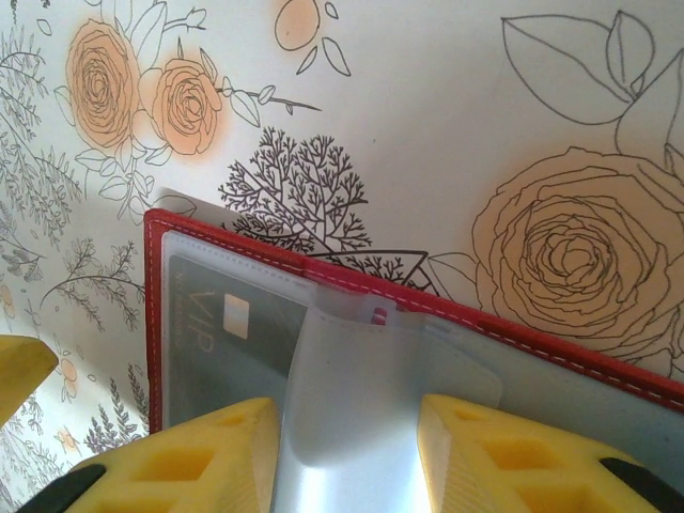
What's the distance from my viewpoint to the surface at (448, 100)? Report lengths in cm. 8.1 cm
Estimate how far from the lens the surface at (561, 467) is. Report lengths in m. 0.063 m
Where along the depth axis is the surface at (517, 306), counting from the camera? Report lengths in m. 0.082 m
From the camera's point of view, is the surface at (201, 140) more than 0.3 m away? no
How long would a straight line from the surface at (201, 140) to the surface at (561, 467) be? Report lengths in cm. 11.2 cm
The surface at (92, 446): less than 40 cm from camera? yes
